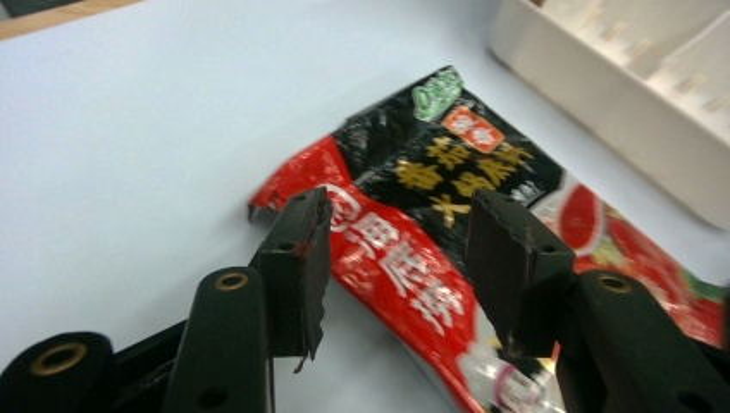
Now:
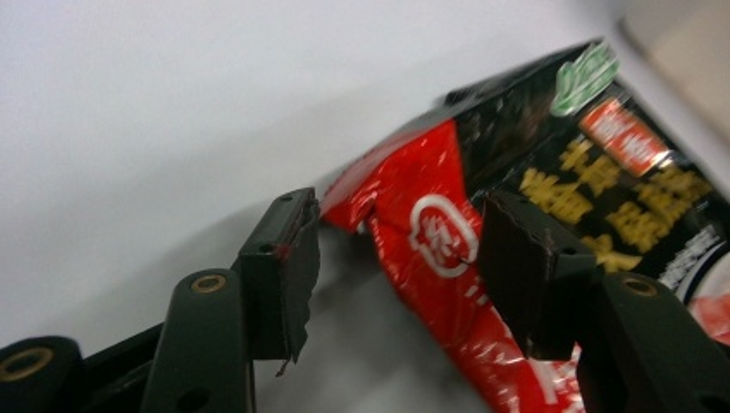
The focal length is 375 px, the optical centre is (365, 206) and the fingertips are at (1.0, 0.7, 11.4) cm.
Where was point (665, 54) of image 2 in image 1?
[519, 66]
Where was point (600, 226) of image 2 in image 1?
[448, 188]
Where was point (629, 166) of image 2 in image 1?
[478, 148]
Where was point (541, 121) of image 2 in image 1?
[407, 127]
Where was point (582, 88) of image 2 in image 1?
[438, 101]
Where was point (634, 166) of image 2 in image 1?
[482, 147]
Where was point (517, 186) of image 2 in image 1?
[392, 172]
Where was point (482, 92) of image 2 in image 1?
[361, 113]
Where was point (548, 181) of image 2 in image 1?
[412, 164]
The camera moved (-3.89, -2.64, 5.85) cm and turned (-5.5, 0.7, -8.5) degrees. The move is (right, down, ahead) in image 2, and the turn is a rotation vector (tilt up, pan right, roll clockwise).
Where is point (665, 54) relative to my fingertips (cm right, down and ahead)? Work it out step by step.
Match in image 1: (519, 66)
Lens distortion: small
Corrected for the turn = (519, 66) rotated by (5.5, -0.7, 8.5) degrees = (542, 50)
Shift in x = 542 - 665 = -123 px
Pixels from centre = 542 - 365 = 177 px
Depth = (focal length * move right - pixels from centre * move ahead) / shift = (375 * (-3.89) - 177 * 5.85) / (-123) = (-1458.75 - 1035.45) / (-123) = -2494.2 / (-123) = 20.3 cm
Right of the camera ~ 16.4 cm
Down from the camera ~ -8.4 cm
Offset = (right, down, depth) - fingertips = (16.4, -8.4, 20.3) - (1.0, 0.7, 11.4) = (15.4, -9.1, 8.9) cm
Is that point where the fingertips would close? no
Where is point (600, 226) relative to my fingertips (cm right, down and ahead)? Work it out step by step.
Match in image 1: (448, 188)
Lens distortion: small
Corrected for the turn = (448, 188) rotated by (5.5, -0.7, 8.5) degrees = (448, 164)
Shift in x = 448 - 600 = -152 px
Pixels from centre = 448 - 365 = 83 px
Depth = (focal length * move right - pixels from centre * move ahead) / shift = (375 * (-3.89) - 83 * 5.85) / (-152) = (-1458.75 - 485.55) / (-152) = -1944.3 / (-152) = 12.8 cm
Right of the camera = (x - centre x) * depth / focal length = (600 - 365) * 12.8 / 375 = 8.0 cm
Down from the camera = (y - centre y) * depth / focal length = (226 - 206) * 12.8 / 375 = 0.7 cm
Offset = (right, down, depth) - fingertips = (8.0, 0.7, 12.8) - (1.0, 0.7, 11.4) = (7.0, 0.0, 1.4) cm
Is that point where the fingertips would close? no
